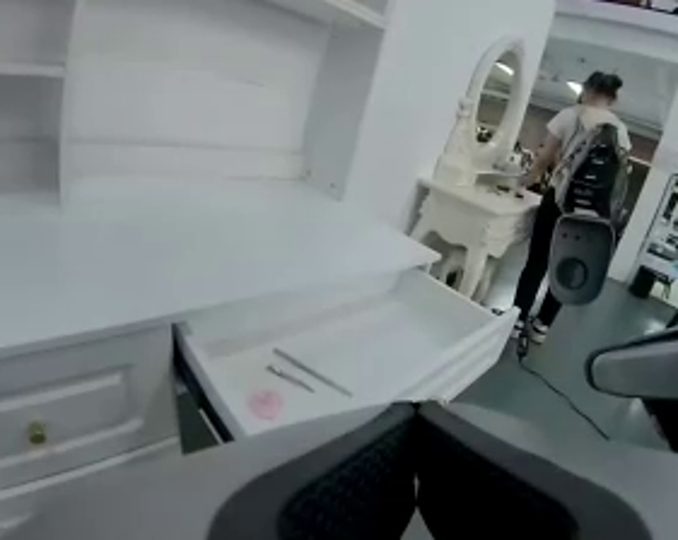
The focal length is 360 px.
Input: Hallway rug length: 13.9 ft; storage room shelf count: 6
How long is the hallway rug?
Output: The hallway rug is 13.9 ft long.
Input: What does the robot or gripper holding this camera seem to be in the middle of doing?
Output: It seems to be working at an open drawer, perhaps putting small items in or taking them out.
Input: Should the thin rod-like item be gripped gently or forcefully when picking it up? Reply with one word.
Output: Gently
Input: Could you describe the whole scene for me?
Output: A white desk with shelves above it has a drawer pulled out, holding two slender items and a pink piece. In the background, a person wearing a backpack stands by a white vanity table with an oval mirror. Dark gripper parts fill the bottom of the view.
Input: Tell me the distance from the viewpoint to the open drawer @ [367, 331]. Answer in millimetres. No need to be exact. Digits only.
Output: 750
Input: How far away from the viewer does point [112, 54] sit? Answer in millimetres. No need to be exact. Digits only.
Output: 718
